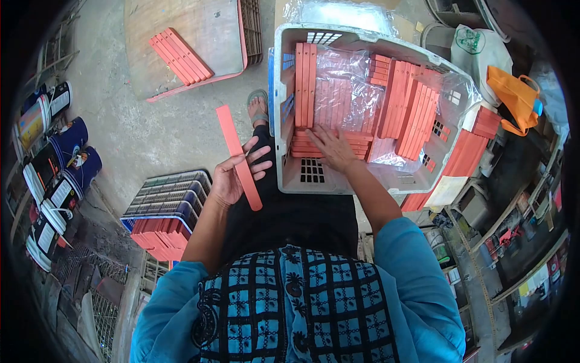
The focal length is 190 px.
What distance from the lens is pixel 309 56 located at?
35.4 cm

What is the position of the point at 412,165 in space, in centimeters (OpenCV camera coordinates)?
(39.6, -6.8, 51.9)

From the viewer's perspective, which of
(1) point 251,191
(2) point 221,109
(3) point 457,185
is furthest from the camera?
(3) point 457,185

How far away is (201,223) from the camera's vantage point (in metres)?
0.31

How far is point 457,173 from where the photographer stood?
0.59 meters

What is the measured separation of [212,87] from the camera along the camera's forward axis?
0.73 m

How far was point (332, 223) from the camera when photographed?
0.46 metres

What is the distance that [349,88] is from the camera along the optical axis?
1.378 feet

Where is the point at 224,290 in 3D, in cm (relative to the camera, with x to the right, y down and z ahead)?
(-7.0, 10.8, 16.1)

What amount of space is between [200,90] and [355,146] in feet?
2.46

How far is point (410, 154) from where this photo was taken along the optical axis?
0.47m

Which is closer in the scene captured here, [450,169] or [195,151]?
[450,169]

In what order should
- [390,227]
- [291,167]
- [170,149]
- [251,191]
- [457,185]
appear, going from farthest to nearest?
[170,149], [457,185], [291,167], [251,191], [390,227]

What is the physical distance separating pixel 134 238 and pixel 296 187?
1.02 meters

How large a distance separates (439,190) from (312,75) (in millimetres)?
764

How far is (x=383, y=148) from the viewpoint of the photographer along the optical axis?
51.3 centimetres

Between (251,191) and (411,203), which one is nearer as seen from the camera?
(251,191)

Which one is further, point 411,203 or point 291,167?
point 411,203

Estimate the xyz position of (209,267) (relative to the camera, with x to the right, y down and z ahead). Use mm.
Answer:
(-157, 154, 304)

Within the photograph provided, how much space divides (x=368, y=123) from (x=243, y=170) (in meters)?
0.38

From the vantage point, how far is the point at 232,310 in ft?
0.47

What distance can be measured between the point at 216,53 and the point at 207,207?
0.41 meters

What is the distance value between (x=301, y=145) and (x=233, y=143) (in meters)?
0.23
